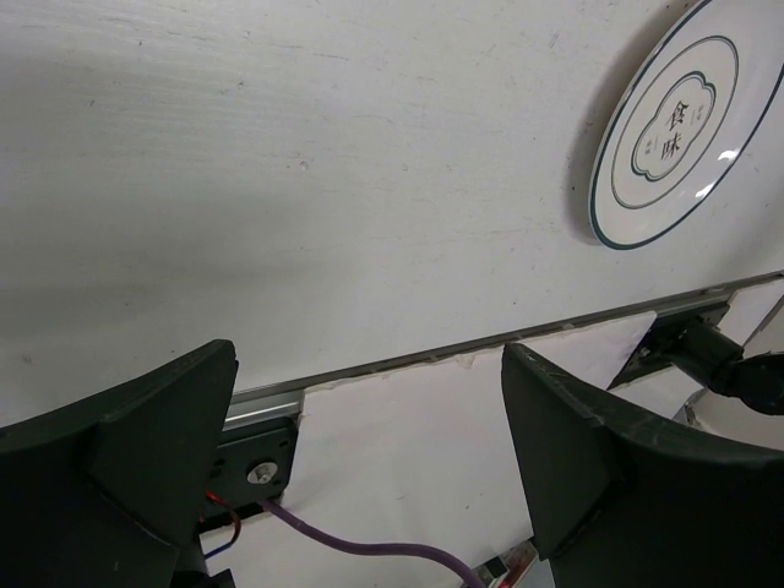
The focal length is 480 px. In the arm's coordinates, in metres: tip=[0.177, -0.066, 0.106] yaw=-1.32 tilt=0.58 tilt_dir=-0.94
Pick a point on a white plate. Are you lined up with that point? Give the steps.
White plate: pixel (698, 98)
Spot straight below the gripper: (259, 221)
Gap right in the picture ≈ 0.307 m
Gap up in the picture ≈ 0.009 m
Picture right, in the arm's axes = (cos(yaw), sin(yaw)) = (cos(-1.32), sin(-1.32)) = (0.248, -0.969)
Picture up, in the arm's axes = (-sin(yaw), cos(yaw)) = (0.969, 0.248)
Move = gap right × picture right + gap up × picture up = 0.307 × (0.248, -0.969) + 0.009 × (0.969, 0.248) = (0.085, -0.295) m
New position = tip + move = (0.177, -0.066) + (0.085, -0.295) = (0.262, -0.361) m
Distance to move = √(0.085² + (-0.295)²) = 0.307 m
Lined up (within 0.02 m)? 0.307 ≥ 0.02, so no
